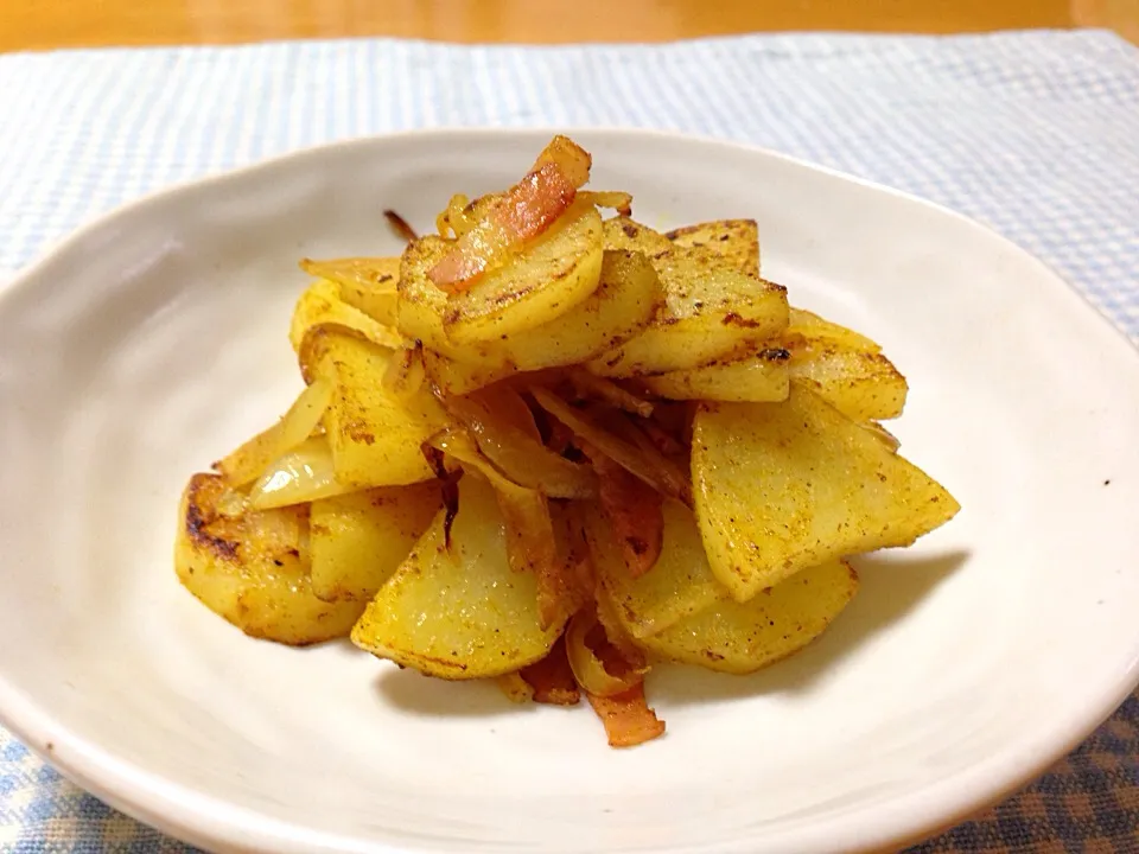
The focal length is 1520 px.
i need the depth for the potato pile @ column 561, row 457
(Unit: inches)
Looking through the camera, the potato pile @ column 561, row 457 is about 10.1 inches away.
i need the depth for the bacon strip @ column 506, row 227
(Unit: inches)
Looking through the camera, the bacon strip @ column 506, row 227 is about 9.8 inches away.
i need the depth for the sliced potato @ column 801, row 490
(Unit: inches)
Looking through the camera, the sliced potato @ column 801, row 490 is about 9.7 inches away.
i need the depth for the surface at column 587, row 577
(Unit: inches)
Looking through the camera, the surface at column 587, row 577 is about 10.1 inches away.
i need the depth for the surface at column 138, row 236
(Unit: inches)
Looking through the camera, the surface at column 138, row 236 is about 12.1 inches away.
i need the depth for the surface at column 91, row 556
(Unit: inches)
Looking through the camera, the surface at column 91, row 556 is about 10.3 inches away.
